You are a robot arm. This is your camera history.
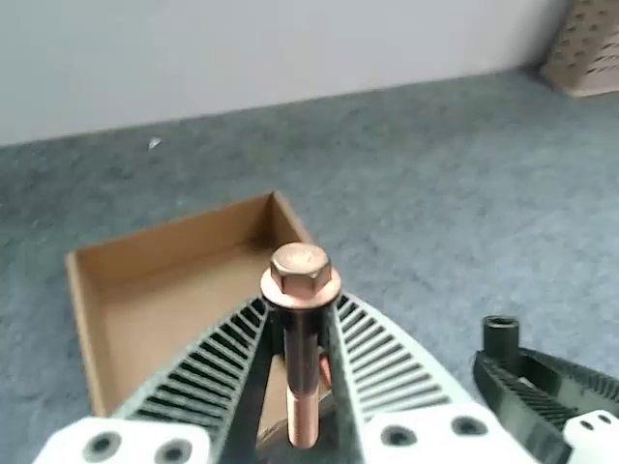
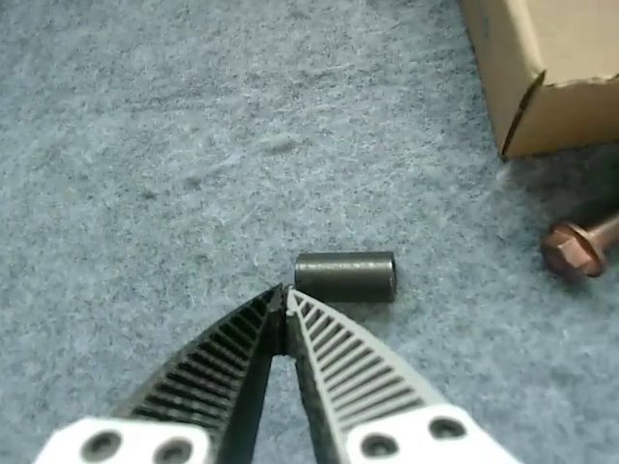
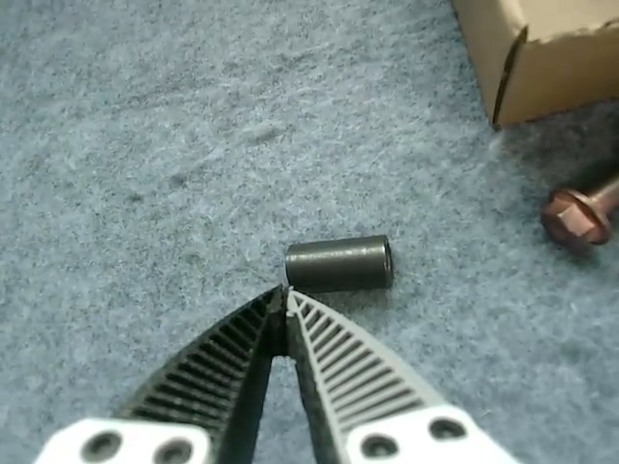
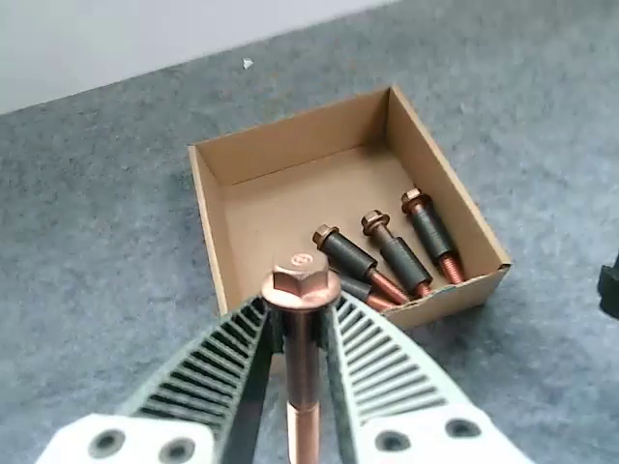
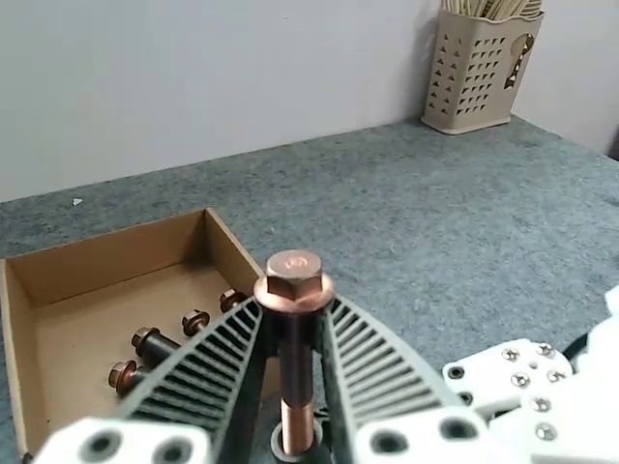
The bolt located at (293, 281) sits 11.2 centimetres from the camera.
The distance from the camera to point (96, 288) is 33.8 centimetres.
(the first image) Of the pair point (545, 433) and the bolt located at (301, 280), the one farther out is point (545, 433).
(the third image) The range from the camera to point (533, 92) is 12.9 centimetres.
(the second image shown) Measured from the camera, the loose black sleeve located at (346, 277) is 14.7 centimetres away.
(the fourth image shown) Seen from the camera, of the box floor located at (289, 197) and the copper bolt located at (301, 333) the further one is the box floor.
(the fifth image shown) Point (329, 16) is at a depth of 51.4 centimetres.
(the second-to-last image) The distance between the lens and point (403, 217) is 30.4 centimetres.
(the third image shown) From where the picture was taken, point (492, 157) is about 14.9 centimetres away.
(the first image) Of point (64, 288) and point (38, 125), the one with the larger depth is point (38, 125).
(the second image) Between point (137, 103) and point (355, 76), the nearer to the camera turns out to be point (355, 76).
